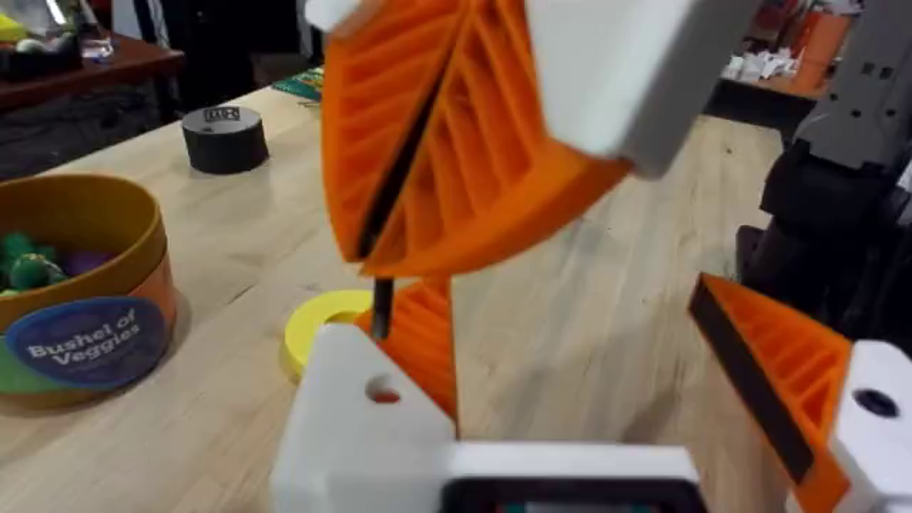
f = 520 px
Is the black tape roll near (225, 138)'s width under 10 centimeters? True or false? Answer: true
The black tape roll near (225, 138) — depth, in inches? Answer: 22.2
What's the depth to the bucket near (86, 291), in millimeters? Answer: 278
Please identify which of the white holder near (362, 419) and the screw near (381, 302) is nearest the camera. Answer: white holder
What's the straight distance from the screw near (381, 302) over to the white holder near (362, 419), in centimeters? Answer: 3.1
